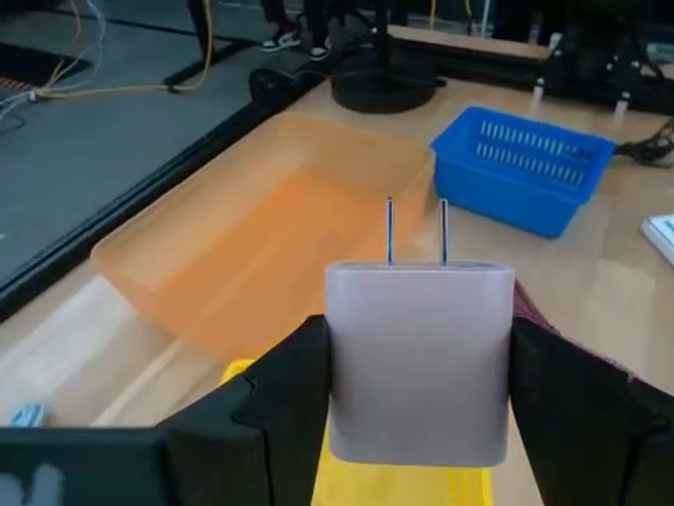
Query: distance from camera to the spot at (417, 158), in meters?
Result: Depth: 0.431 meters.
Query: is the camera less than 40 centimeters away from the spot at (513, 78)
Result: no
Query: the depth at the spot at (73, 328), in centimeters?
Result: Approximately 38.4 centimeters.
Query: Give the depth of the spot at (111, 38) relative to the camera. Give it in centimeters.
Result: Somewhere near 357.8 centimeters.
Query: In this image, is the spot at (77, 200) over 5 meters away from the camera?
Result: no
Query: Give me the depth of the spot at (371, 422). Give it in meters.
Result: Roughly 0.103 meters from the viewpoint.
